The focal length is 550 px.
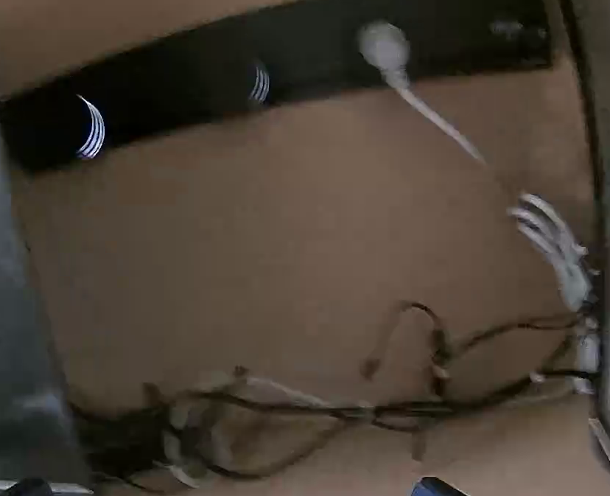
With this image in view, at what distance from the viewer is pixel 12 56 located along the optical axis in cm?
46.2

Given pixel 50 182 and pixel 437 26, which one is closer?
pixel 437 26

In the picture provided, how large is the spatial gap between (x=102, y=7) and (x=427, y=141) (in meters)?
0.306

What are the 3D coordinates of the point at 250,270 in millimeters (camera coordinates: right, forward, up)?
(-48, 486, -19)

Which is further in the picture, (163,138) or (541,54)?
(163,138)

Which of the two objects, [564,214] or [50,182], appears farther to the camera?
[50,182]

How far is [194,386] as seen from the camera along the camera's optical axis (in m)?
0.509

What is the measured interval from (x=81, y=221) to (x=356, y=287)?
26.6 cm

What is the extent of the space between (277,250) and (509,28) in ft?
0.917

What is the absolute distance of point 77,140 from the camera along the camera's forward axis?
47.0 cm

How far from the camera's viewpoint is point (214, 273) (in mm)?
491

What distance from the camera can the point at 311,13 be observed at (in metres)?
0.423

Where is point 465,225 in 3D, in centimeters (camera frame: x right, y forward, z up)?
(13.6, 45.8, 2.3)

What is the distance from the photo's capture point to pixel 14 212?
28.7 centimetres

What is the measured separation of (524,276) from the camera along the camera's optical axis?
457 millimetres

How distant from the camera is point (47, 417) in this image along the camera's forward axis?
0.993ft

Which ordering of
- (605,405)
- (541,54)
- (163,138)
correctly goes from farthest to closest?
(163,138), (541,54), (605,405)

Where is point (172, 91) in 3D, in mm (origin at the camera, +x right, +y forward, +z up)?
(-108, 449, 137)

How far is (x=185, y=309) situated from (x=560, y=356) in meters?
0.352

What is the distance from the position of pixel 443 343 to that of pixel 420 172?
0.148m

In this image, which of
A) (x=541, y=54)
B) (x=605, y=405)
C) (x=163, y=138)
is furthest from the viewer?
(x=163, y=138)

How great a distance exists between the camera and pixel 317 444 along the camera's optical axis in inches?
16.85

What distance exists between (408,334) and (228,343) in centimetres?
16.4
